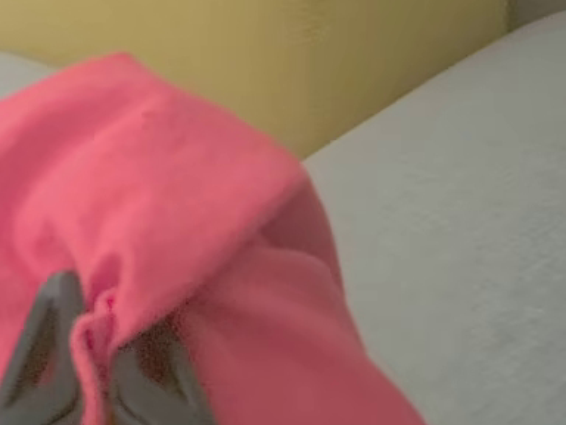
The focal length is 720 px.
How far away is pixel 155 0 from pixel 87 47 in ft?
0.558

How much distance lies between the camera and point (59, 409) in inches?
2.98

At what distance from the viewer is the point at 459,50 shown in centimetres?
77.7

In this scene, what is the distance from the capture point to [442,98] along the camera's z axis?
59.3 cm

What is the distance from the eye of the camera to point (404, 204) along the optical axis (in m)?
0.456

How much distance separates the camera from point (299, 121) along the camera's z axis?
703 mm

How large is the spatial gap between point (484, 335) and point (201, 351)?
0.911 ft

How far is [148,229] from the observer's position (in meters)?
0.097

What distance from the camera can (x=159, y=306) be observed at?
91 millimetres

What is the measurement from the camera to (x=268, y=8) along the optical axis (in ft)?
2.120

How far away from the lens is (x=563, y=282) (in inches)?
14.83

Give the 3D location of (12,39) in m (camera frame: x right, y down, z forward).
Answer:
(-0.390, -0.257, 1.005)

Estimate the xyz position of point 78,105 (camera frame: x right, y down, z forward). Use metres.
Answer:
(-0.034, -0.019, 0.120)

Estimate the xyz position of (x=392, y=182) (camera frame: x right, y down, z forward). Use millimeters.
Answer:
(65, -19, 481)
